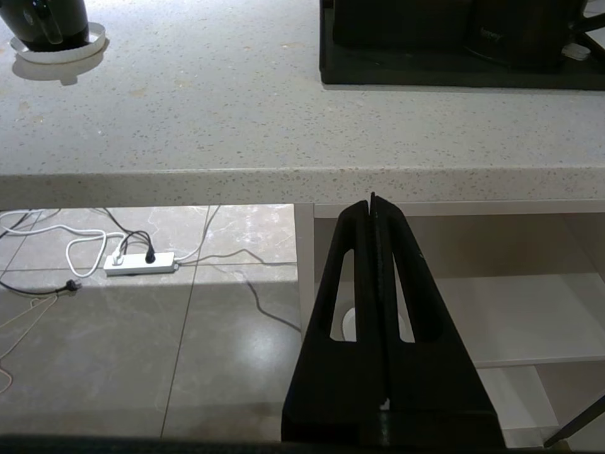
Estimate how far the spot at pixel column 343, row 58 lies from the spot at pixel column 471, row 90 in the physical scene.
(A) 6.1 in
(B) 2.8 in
(A) 6.1 in

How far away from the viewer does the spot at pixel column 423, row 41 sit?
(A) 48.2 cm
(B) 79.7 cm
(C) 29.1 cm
(A) 48.2 cm

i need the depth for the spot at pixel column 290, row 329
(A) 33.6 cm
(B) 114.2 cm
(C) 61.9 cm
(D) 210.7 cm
(B) 114.2 cm

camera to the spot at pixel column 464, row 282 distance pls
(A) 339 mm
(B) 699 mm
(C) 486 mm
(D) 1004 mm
(B) 699 mm

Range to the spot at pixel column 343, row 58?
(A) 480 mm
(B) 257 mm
(A) 480 mm

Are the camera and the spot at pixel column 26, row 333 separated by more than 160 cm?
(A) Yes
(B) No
(B) No

